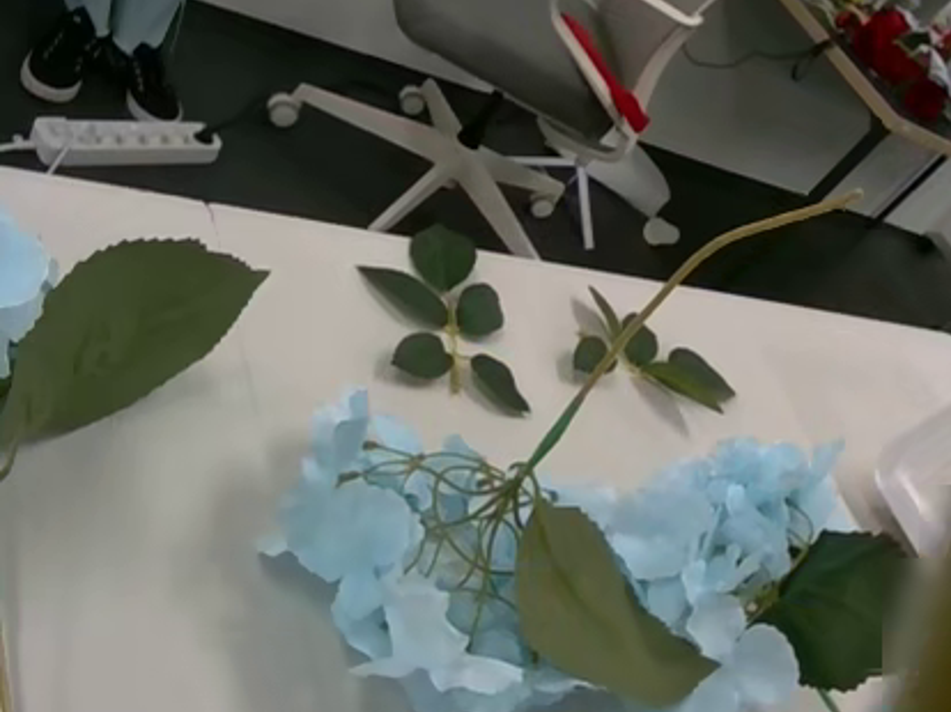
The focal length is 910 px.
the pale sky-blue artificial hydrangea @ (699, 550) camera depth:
43.9 cm.
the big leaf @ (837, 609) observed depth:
40.1 cm.
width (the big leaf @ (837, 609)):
4.8 cm.
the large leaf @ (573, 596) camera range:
38.4 cm.
